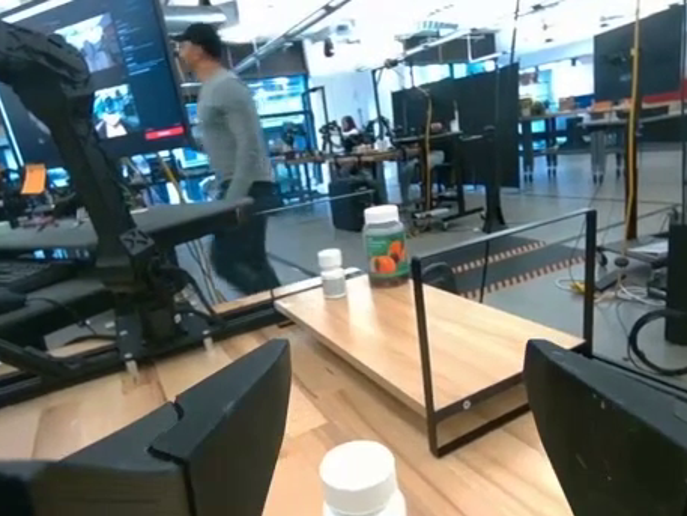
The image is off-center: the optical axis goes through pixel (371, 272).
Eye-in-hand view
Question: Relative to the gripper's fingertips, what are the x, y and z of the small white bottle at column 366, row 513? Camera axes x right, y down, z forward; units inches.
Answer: (-0.4, 4.4, 6.1)

